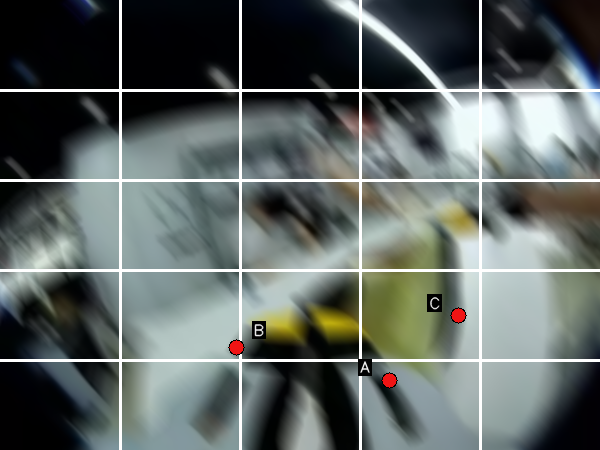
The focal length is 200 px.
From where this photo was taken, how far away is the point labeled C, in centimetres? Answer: Roughly 23.1 centimeters
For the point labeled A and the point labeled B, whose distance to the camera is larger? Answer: The point labeled B
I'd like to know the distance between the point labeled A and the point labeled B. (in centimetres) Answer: Roughly 23.6 centimeters
